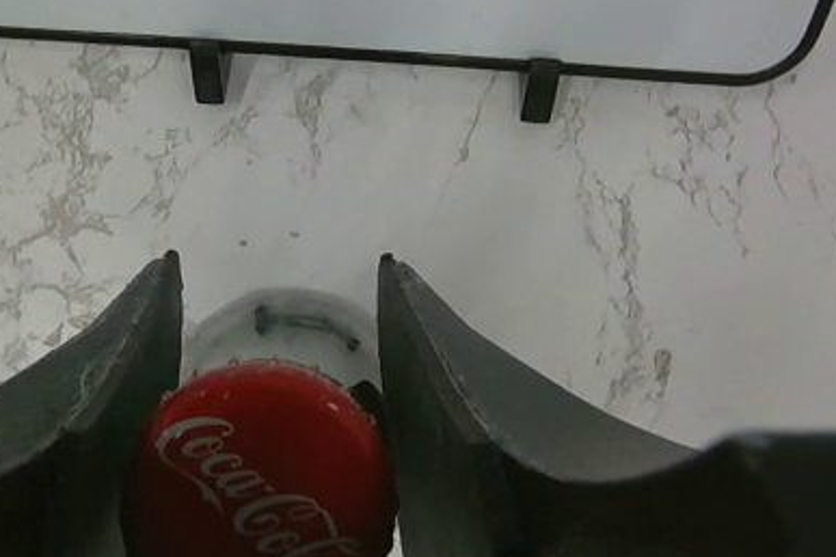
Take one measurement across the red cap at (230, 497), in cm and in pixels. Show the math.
Real span ≈ 2.8 cm
Edge pixels: (131, 473), (391, 538)
Apparent span = √((391 - 131)² + (538 - 473)²) = 268 px
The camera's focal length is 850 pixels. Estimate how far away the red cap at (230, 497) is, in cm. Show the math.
Depth = focal length · real span / apparent span = 850 · 2.8 / 268 = 8.9 cm
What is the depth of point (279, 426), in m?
0.087
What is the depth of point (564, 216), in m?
0.370
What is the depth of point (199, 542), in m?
0.085
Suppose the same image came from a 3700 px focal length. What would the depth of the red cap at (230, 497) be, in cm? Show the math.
Depth = focal length · real span / apparent span = 3700 · 2.8 / 268 = 38.7 cm
